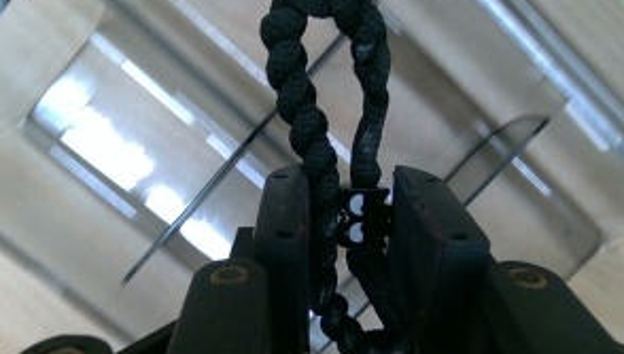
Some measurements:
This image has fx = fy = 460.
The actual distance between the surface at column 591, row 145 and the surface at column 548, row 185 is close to 2.0 centimeters.
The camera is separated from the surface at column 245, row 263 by 7.4 centimeters.
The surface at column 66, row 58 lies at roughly 14.9 centimeters from the camera.
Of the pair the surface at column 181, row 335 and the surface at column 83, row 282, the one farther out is the surface at column 83, row 282.
